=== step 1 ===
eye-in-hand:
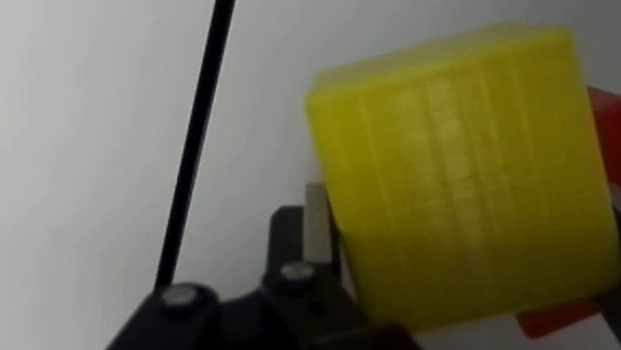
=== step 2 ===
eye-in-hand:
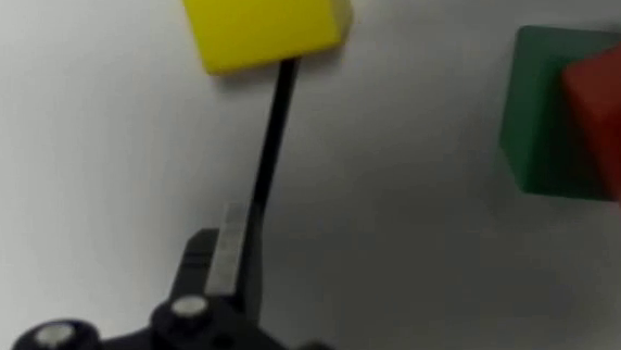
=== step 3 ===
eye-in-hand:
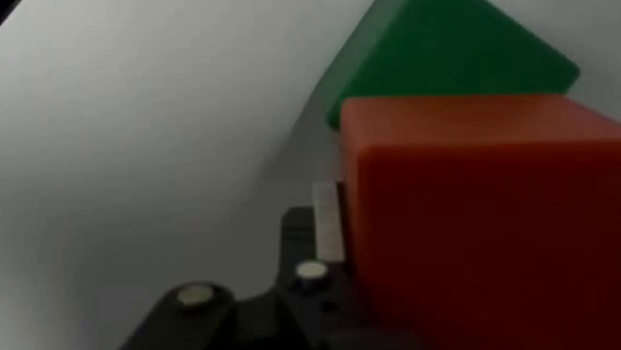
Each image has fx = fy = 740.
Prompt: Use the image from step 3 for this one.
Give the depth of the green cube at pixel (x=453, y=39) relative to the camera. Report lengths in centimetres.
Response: 18.8 centimetres

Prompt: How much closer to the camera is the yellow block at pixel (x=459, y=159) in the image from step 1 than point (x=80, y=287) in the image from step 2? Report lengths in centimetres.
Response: 21.1 centimetres

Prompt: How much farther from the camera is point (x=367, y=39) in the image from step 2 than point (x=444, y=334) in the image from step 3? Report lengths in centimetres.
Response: 15.5 centimetres

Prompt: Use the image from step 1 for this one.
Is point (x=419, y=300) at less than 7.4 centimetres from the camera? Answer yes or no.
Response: No

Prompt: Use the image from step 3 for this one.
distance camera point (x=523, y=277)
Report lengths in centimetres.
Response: 13.3 centimetres

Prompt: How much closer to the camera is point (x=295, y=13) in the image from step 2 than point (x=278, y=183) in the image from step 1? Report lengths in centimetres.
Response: 5.8 centimetres

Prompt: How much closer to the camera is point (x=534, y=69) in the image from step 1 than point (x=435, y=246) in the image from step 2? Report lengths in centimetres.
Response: 18.7 centimetres

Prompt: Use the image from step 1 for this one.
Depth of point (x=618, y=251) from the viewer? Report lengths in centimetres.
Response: 14.6 centimetres

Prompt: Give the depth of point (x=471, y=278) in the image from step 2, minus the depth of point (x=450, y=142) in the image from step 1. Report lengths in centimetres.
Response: 18.9 centimetres

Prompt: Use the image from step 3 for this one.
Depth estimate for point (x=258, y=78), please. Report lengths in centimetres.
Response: 24.1 centimetres

